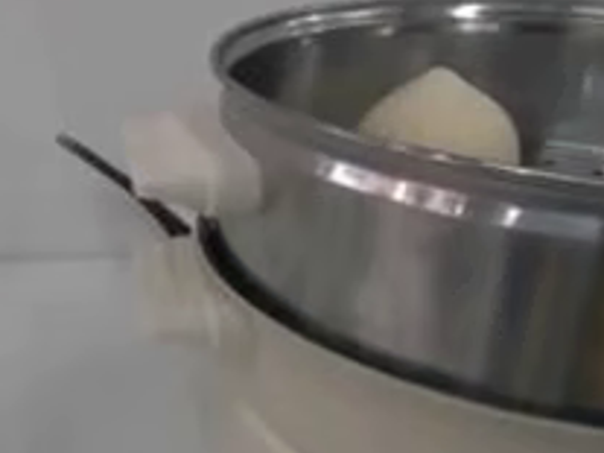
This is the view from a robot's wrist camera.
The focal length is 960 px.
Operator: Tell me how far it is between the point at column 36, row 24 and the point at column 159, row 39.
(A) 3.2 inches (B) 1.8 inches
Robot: A
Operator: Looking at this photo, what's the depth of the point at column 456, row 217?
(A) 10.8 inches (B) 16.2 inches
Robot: A
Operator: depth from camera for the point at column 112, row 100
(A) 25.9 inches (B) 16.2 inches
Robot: A
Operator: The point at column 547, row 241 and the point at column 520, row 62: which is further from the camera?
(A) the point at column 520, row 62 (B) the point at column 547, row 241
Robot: A
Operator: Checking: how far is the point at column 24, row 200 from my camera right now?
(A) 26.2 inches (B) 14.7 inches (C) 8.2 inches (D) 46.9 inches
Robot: A
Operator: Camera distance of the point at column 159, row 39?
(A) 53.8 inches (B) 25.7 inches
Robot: B
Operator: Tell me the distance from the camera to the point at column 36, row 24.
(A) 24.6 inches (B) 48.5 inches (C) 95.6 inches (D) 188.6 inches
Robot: A
